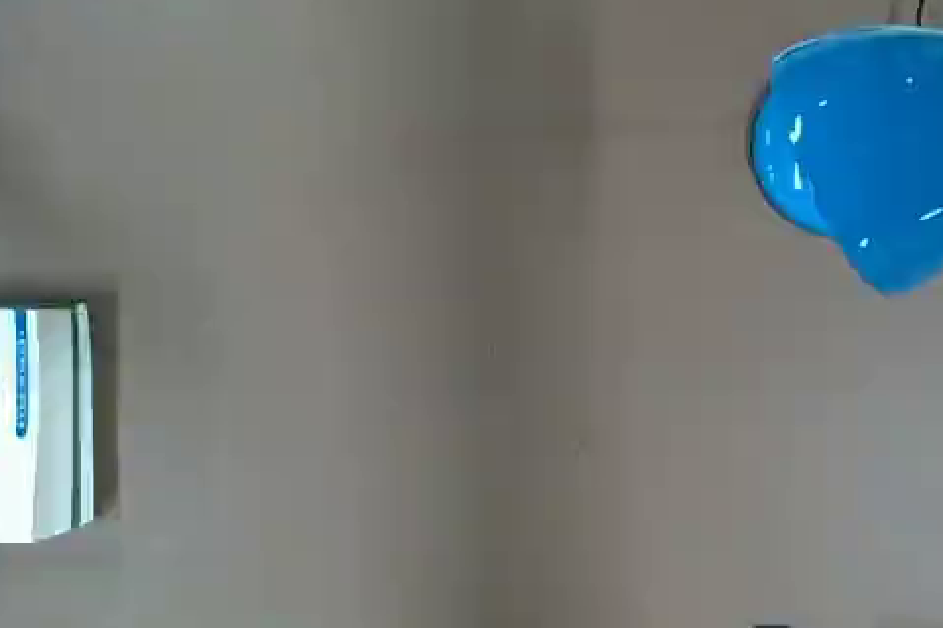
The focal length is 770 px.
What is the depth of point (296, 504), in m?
0.590
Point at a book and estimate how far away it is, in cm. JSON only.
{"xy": [16, 361], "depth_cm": 53.8}
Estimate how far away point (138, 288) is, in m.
0.586
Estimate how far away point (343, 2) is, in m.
0.577
